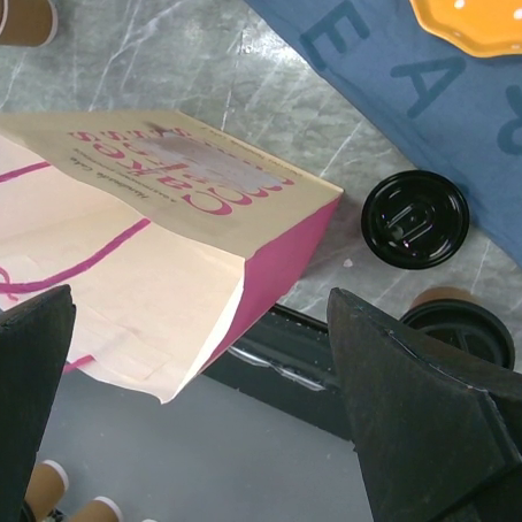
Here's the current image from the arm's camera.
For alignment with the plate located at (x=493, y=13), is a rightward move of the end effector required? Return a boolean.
True

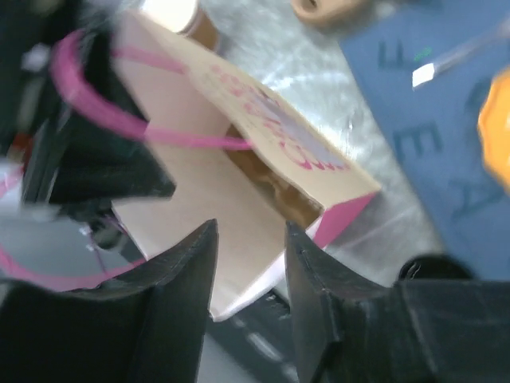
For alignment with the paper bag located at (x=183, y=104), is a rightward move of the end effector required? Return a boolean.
False

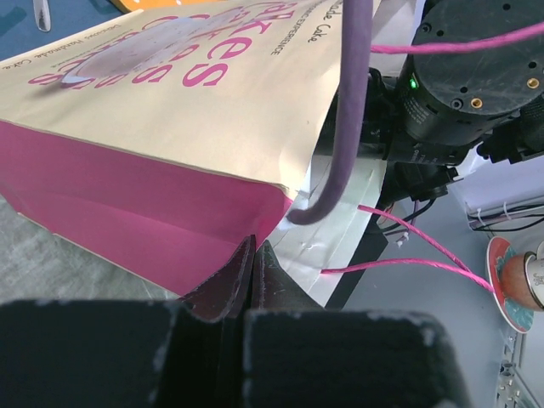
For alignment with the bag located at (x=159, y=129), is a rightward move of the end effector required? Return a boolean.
False

